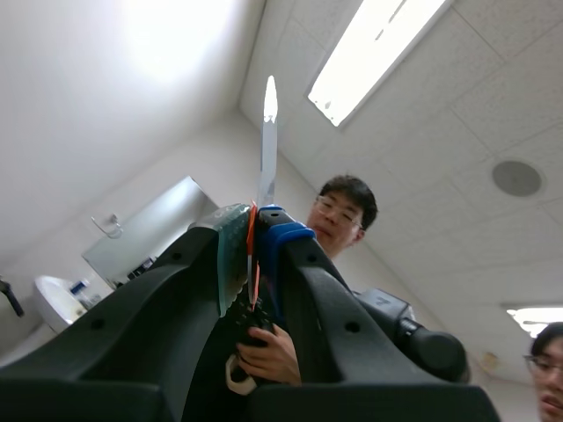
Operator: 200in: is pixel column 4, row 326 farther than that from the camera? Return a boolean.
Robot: False
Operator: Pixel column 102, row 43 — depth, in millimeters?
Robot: About 1273mm from the camera.
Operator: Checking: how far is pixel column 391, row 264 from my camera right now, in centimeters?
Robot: Close to 279cm.
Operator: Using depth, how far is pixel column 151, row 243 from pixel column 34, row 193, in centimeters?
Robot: Close to 112cm.
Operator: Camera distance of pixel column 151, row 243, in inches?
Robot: 110in or so.
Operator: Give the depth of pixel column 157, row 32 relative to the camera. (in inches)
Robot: Close to 56in.
